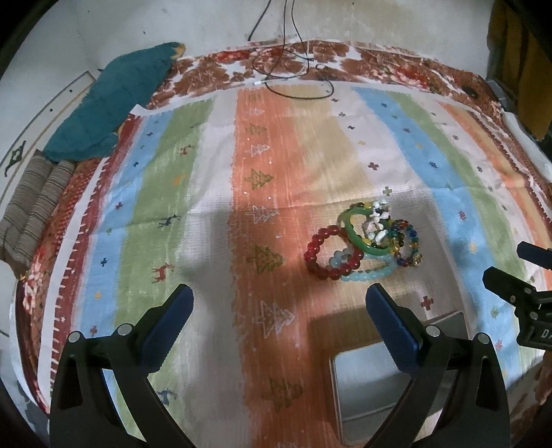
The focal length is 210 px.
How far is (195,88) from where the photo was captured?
0.529 metres

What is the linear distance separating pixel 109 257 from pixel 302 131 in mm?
410

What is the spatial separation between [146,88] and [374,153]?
725 millimetres

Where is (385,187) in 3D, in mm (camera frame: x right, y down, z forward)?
(162, -61, 293)

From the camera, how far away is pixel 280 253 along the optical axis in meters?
0.250

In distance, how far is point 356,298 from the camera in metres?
0.220

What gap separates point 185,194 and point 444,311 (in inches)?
16.12

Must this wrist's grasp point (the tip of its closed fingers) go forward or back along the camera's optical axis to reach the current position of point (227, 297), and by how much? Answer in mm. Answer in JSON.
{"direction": "forward", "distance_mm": 91}

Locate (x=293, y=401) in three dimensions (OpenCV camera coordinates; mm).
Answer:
(13, 175, 159)

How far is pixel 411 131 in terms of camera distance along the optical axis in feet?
1.240

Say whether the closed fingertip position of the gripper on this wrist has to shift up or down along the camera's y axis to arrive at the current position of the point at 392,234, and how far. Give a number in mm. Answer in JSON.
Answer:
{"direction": "up", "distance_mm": 26}

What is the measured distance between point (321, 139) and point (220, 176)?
193mm

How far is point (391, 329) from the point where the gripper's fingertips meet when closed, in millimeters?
74

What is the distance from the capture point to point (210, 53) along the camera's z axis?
62.0 centimetres

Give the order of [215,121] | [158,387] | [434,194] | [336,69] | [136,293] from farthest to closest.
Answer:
[336,69], [215,121], [434,194], [136,293], [158,387]

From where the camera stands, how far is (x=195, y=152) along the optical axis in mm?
358

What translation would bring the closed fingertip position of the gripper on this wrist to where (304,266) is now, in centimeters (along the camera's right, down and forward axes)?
(2.8, 1.1, 11.1)

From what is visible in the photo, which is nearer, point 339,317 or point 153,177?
point 339,317

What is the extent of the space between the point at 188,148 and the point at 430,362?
0.441m

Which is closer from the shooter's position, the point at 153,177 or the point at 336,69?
the point at 153,177

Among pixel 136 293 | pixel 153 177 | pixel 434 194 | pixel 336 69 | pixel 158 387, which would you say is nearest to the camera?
pixel 158 387

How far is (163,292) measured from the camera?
229 mm

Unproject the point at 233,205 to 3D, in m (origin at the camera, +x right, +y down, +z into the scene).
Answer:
(-0.065, -0.030, 0.288)

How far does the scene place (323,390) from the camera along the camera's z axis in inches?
6.52

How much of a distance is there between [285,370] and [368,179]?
0.946 ft

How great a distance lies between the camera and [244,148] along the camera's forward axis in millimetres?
352

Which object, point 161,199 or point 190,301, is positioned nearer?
point 190,301
